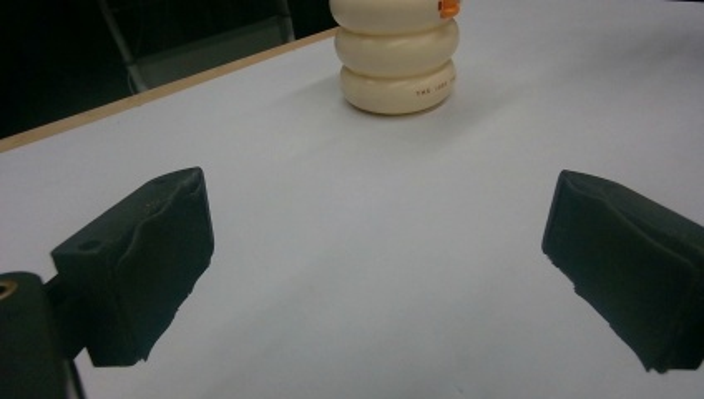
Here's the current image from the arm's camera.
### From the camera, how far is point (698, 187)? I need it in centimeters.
21.1

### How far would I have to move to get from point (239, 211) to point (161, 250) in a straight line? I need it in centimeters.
16.1

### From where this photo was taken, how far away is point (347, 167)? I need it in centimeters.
25.9

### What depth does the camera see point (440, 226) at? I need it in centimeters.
20.5

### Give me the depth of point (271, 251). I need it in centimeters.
20.2

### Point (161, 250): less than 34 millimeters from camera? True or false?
false

